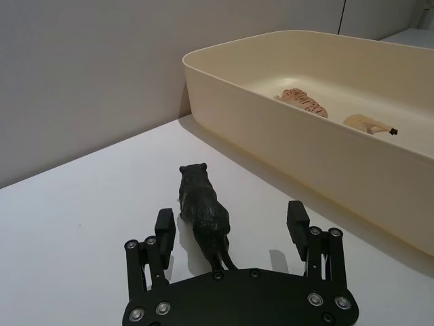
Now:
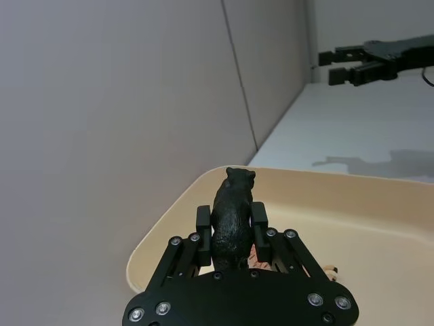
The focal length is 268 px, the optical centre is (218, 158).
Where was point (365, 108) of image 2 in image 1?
out of view
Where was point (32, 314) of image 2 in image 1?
[95, 23]
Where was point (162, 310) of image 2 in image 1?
on the gripper
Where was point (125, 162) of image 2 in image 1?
out of view
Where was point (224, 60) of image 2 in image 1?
out of view
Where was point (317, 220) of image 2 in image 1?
[379, 108]
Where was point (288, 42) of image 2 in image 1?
out of view
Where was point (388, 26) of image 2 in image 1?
out of view
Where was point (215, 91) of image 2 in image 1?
out of view
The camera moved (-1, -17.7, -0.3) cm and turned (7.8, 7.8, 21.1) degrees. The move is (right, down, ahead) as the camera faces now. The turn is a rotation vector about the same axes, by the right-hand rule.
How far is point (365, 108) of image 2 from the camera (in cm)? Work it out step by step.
Same point in image 1: out of view, so can't triangulate
Depth by eye ≈ 70.8 cm
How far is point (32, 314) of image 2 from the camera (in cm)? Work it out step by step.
Same point in image 1: (95, 23)
Lens distortion: small
With the camera's turn undone = (95, 23) rotated by (-7.8, -7.8, -21.1) degrees = (19, 117)
Shift in y = 117 − 314 = -197 px
Pixels from centre = 117 − 158 = -41 px
Depth = (focal length × move down − pixels from centre × move ahead) ÷ shift = (268 × (-17.7) − (-41) × (-0.3)) ÷ (-197) = (-4743.6 − 12.3) ÷ (-197) = -4755.9 ÷ (-197) = 24.1 cm
